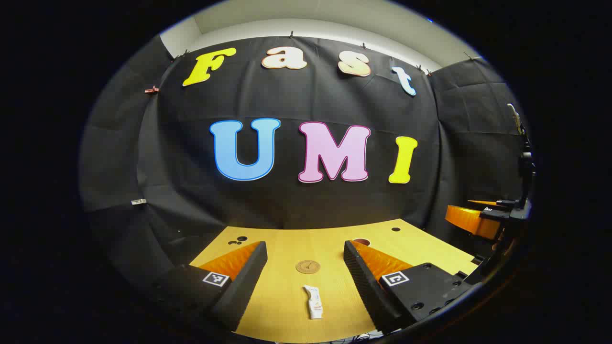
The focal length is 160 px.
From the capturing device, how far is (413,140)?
2.355ft

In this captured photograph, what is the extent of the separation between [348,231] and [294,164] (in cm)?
49.7

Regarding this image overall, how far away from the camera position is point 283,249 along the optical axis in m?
0.596

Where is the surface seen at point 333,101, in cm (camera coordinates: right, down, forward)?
(13.4, -41.2, 65.5)

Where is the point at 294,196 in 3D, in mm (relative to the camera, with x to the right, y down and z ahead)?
(-51, 114, 729)

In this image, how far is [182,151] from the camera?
22.88 inches

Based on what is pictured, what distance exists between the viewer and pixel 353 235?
0.710m

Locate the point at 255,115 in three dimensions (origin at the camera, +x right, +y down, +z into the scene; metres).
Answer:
(-0.226, -0.311, 0.621)

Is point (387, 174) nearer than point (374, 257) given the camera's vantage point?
No

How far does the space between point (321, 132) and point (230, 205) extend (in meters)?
0.606

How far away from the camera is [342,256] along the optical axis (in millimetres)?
541

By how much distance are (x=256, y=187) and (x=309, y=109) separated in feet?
1.584

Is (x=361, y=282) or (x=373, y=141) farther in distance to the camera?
(x=373, y=141)

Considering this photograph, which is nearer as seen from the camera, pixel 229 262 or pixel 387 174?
pixel 229 262

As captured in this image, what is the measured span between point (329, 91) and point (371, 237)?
86.2 cm

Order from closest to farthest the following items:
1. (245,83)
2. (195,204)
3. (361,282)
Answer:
(361,282) → (245,83) → (195,204)

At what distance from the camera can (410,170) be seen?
2.484ft

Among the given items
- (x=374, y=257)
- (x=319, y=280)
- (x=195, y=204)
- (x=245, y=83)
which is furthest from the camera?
(x=195, y=204)

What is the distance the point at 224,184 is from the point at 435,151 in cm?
129.1

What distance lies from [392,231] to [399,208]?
0.619 ft

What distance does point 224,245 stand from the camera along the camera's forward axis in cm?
56.4

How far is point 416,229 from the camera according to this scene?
681mm

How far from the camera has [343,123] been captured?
0.680 meters
